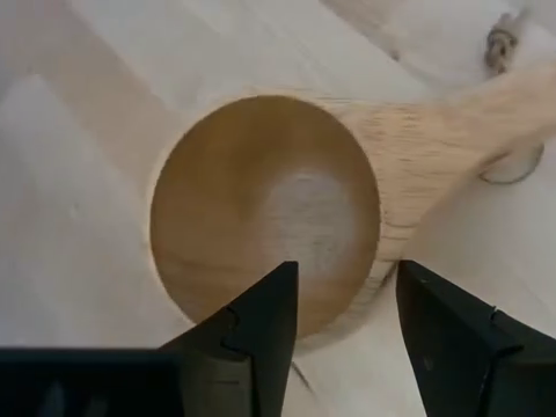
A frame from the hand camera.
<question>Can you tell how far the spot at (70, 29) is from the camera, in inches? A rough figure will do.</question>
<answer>Close to 10in.</answer>
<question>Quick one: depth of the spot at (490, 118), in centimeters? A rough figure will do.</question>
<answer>Estimated at 11cm.</answer>
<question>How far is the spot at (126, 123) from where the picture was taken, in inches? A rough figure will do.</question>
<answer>Somewhere near 9in.</answer>
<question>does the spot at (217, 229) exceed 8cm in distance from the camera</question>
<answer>yes</answer>
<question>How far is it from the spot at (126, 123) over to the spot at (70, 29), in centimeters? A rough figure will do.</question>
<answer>About 8cm.</answer>
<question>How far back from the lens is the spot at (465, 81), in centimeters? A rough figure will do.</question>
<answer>16cm from the camera.</answer>
